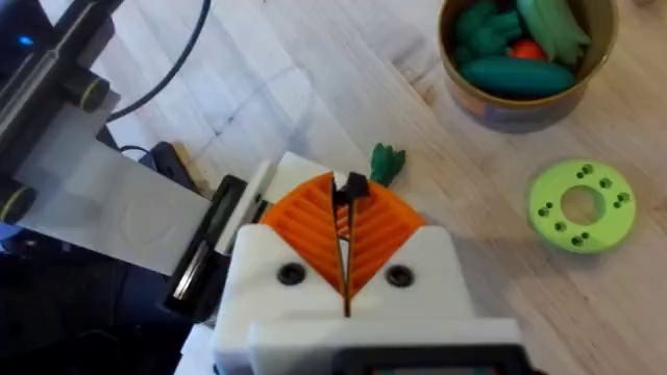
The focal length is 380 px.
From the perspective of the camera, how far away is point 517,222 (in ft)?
1.285

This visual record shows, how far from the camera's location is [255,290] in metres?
0.131

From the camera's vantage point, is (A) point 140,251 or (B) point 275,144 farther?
(B) point 275,144

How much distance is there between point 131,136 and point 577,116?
1.869ft

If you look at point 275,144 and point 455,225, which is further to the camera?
point 275,144

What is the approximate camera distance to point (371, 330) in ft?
0.353

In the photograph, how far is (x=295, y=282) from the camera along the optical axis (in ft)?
0.451

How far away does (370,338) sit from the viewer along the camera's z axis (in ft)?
0.346

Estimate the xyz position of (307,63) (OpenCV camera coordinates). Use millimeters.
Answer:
(-39, -154, 492)

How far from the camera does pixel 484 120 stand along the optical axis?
41.6 cm

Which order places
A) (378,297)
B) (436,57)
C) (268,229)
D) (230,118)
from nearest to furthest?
(378,297)
(268,229)
(436,57)
(230,118)

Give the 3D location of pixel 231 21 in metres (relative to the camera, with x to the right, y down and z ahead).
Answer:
(-0.150, -0.227, 0.538)

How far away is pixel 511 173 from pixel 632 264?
0.136 m

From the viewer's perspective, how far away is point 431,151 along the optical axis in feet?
1.405

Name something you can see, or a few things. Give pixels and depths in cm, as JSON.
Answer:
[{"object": "lime-green disc", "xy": [581, 204], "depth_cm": 37.5}, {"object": "small dark green vegetable", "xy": [388, 159], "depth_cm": 41.9}, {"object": "orange-brown bucket", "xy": [500, 104], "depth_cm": 32.6}, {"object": "small black screw", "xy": [350, 188], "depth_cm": 17.9}]

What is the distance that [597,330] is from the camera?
1.168ft

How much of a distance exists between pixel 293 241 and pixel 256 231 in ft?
0.050

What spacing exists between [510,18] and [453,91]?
8.2cm
